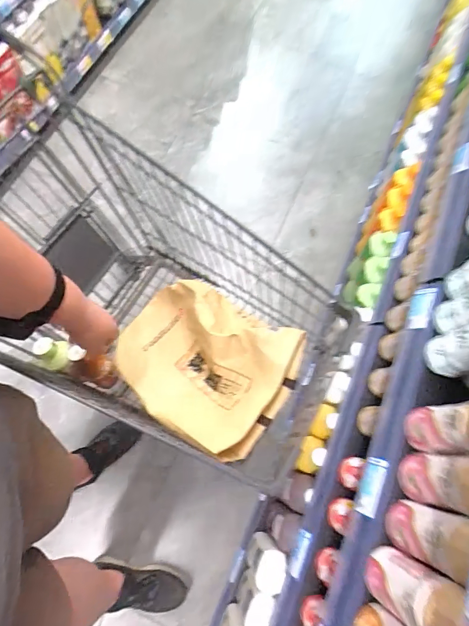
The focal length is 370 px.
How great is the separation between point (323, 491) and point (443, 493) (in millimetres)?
419

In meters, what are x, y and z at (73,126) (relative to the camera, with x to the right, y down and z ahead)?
(-0.318, -0.369, 0.736)

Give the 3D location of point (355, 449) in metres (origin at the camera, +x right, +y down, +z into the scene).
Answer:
(0.254, 0.286, 0.780)

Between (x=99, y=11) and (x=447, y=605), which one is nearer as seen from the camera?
(x=447, y=605)

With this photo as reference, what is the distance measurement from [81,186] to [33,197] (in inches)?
4.27

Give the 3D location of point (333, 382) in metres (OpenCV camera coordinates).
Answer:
(0.263, 0.184, 0.984)

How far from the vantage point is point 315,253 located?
152.6cm

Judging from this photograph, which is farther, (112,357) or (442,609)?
(112,357)

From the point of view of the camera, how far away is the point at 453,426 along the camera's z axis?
1.520 feet

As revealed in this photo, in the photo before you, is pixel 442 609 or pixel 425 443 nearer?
pixel 442 609

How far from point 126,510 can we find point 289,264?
3.091 ft

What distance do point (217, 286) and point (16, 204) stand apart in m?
0.449

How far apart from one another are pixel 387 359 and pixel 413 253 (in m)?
0.270

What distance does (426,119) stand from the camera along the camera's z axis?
48.51 inches

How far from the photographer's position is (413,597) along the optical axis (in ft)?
1.292

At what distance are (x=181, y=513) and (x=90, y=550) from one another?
0.273m

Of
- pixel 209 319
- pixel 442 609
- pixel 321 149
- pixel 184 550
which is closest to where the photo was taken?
pixel 442 609

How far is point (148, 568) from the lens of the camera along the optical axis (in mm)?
1070

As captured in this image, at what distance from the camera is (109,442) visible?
1.129m

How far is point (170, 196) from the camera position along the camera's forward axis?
71.1 cm

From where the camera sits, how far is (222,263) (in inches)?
32.07

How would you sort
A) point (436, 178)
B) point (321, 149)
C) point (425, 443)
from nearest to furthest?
point (425, 443)
point (436, 178)
point (321, 149)

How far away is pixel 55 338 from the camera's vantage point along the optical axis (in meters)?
0.800
